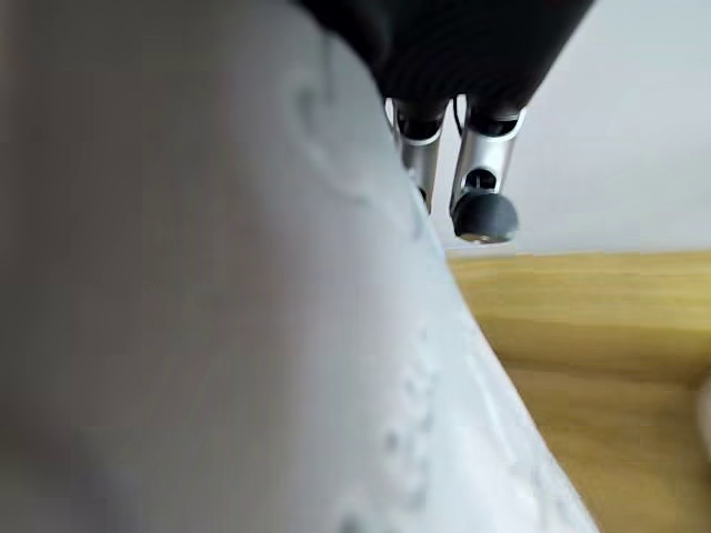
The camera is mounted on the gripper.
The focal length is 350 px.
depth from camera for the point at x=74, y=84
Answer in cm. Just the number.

4.8

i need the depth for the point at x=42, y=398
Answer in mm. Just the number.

98

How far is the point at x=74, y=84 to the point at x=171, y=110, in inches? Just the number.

0.6

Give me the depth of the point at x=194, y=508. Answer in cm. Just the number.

8.7

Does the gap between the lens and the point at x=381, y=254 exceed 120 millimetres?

no

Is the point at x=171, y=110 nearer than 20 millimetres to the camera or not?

no

